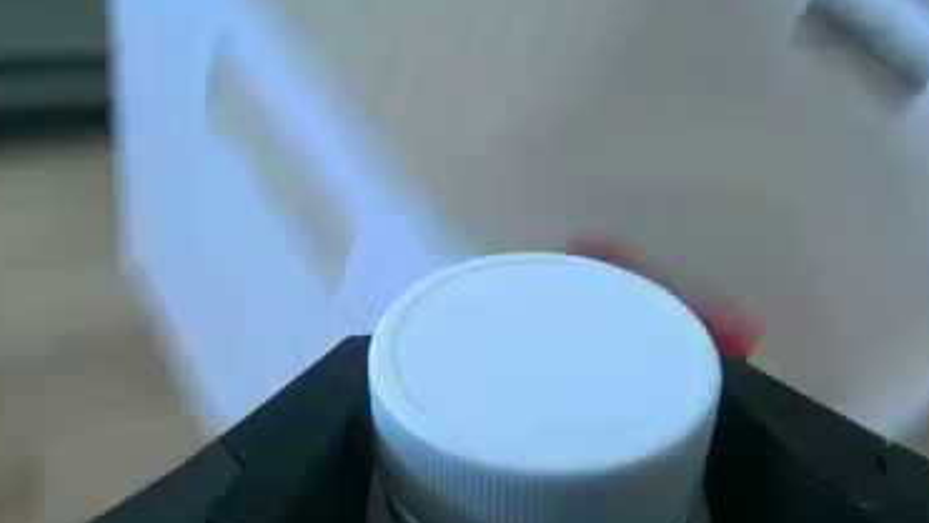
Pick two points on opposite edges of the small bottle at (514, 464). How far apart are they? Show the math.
Physical size ≈ 3.1 cm
Opposite edges: (379, 464), (702, 464)
Size in pixels = 702 − 379 = 323 px
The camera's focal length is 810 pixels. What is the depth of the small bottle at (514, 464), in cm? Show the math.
Depth = focal length × physical size / size in pixels = 810 × 3.1 / 323 = 7.8 cm
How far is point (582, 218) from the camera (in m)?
0.56
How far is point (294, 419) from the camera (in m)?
0.08
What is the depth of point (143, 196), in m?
0.38
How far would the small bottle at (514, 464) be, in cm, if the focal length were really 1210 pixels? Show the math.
Depth = focal length × physical size / size in pixels = 1210 × 3.1 / 323 = 11.6 cm
